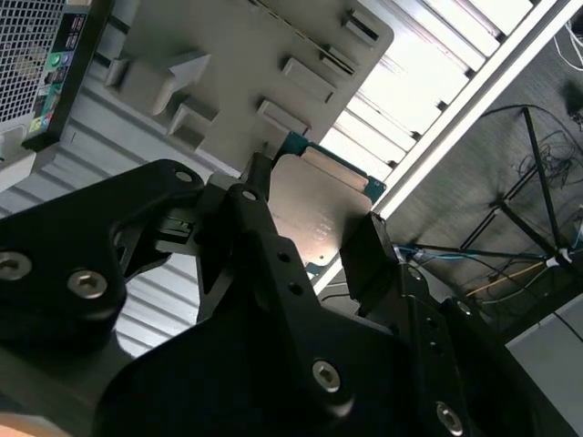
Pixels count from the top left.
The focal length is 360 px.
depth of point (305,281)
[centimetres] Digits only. 8.1
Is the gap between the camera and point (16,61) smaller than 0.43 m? Yes
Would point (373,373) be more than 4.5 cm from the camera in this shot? Yes
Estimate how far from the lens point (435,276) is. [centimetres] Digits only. 147.9
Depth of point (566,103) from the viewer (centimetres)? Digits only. 117.5
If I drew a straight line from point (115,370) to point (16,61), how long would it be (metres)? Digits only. 0.317
